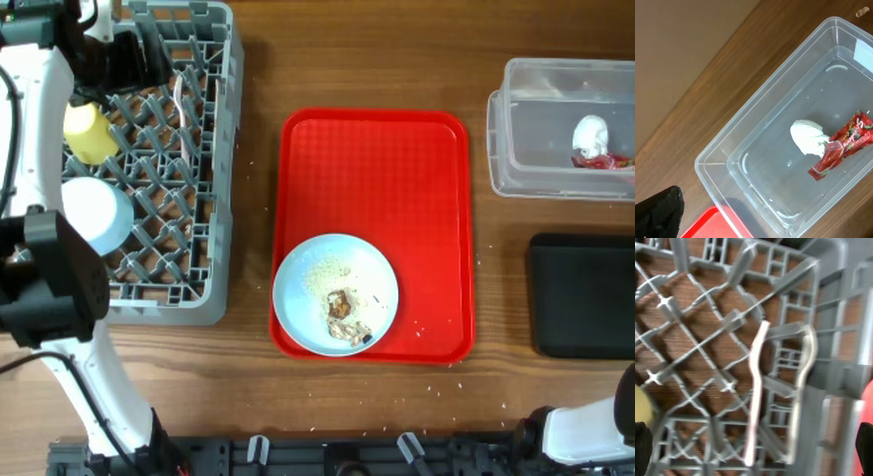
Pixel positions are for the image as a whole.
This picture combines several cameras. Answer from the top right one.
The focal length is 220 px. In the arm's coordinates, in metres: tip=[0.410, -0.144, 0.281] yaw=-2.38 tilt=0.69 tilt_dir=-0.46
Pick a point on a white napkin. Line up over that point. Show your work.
White napkin: at (807, 137)
Where the gripper would land: (832, 172)
Offset right in the image ≈ -0.035 m
Offset up in the image ≈ 0.056 m
Image right, in the arm's axes = (cos(yaw), sin(yaw)) = (cos(-2.38), sin(-2.38)) = (-0.724, -0.690)
Image up, in the arm's axes = (-sin(yaw), cos(yaw)) = (0.690, -0.724)
Move = offset right × image right + offset up × image up = -0.035 × (-0.724, -0.690) + 0.056 × (0.690, -0.724) = (0.064, -0.016) m
New position = tip + move = (0.410, -0.144) + (0.064, -0.016) = (0.474, -0.160) m
Distance to move = √(0.064² + (-0.016)²) = 0.066 m
Lined up to begin with (within 0.02 m)? 0.066 ≥ 0.02, so no
